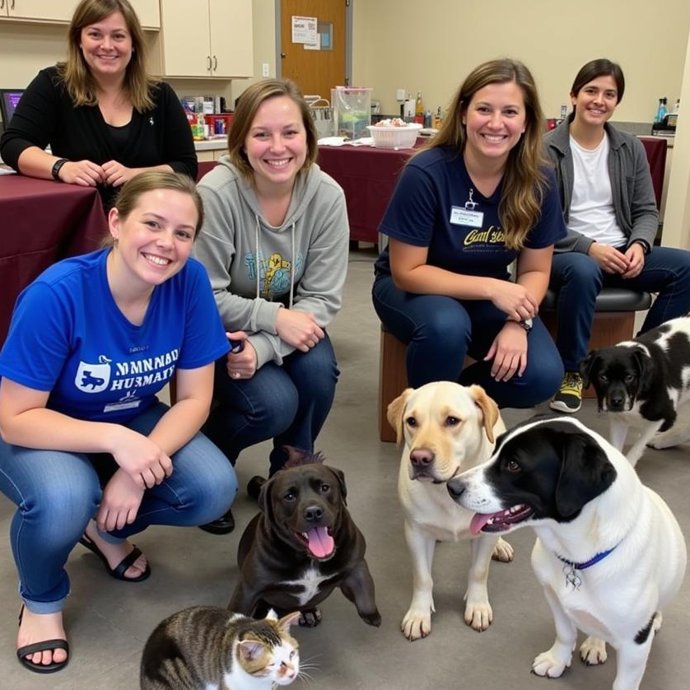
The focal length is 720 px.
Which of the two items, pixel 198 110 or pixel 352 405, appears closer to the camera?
pixel 352 405

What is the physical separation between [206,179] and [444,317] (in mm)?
770

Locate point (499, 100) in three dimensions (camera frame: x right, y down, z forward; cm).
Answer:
(42, -67, 197)

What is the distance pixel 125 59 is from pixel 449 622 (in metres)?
1.96

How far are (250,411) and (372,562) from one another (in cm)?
51

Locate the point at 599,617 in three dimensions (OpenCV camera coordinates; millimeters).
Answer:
(451, 483, 1261)

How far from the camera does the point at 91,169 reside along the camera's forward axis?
2.23m

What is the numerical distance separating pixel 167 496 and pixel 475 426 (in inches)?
27.4

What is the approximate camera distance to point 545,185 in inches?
84.5

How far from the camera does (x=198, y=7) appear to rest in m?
5.55

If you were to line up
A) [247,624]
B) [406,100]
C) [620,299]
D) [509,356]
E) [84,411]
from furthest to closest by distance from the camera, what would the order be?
[406,100] → [620,299] → [509,356] → [84,411] → [247,624]

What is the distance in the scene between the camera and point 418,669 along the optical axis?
1.53m

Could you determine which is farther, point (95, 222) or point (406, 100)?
point (406, 100)

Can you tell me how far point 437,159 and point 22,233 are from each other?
1.23 m

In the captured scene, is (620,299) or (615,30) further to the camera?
(615,30)

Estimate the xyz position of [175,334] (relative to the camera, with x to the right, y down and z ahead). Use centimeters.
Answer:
(-38, -2, 161)

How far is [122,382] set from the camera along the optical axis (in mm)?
1566

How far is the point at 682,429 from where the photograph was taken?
260 cm

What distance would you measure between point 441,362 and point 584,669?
90 cm

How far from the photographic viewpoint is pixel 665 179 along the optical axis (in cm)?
465

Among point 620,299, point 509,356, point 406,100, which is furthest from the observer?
point 406,100

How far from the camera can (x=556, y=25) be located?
19.7 feet

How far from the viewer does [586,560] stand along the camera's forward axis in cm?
124
